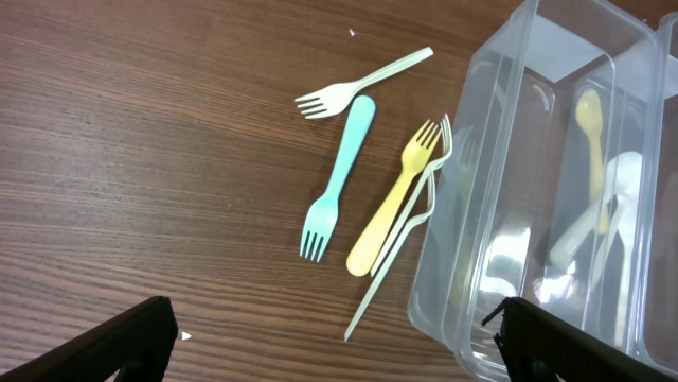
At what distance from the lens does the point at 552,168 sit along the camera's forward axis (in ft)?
1.20

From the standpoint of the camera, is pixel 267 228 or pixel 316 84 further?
pixel 316 84

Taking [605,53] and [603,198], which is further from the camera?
[603,198]

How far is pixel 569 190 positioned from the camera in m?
0.37

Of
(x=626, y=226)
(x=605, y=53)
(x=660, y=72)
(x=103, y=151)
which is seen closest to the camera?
(x=103, y=151)

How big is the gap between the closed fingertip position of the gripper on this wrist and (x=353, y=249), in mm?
198

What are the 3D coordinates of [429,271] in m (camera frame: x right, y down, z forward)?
(0.082, 0.071, 0.310)

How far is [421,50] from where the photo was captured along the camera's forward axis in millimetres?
351

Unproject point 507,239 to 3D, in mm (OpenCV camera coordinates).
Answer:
(167, 47, 337)

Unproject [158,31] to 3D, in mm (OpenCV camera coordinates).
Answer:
(-153, -136, 289)

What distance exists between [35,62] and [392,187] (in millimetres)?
303

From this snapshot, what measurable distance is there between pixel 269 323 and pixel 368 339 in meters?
0.08

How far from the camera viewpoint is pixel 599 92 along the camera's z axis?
374mm

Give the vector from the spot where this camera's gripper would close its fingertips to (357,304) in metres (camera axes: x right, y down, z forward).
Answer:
(0.017, 0.060, 0.194)

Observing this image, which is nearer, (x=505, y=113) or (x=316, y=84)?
(x=505, y=113)

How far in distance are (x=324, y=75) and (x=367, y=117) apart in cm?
5.6

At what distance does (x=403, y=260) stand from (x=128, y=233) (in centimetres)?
22.3

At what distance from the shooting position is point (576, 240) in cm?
35.5

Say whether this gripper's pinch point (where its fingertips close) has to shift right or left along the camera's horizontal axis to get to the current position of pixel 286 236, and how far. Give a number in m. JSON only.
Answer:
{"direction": "left", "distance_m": 0.042}

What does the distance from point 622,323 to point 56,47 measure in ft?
1.87

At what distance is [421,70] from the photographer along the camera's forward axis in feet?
1.14

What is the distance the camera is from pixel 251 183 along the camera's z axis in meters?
0.29

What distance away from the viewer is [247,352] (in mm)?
262

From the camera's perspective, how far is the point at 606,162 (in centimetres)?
37.3

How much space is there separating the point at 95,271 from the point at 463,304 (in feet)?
0.85

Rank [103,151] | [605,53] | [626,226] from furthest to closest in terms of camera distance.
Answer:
[626,226] → [605,53] → [103,151]

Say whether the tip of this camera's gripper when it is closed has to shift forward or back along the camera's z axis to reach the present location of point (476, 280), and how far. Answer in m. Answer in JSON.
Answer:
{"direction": "forward", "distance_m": 0.126}
